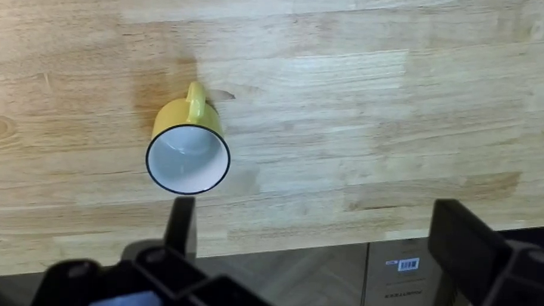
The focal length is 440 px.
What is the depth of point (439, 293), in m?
1.792
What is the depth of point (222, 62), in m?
0.529
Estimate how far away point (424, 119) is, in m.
0.600
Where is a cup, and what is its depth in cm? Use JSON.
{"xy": [187, 151], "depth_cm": 57.0}
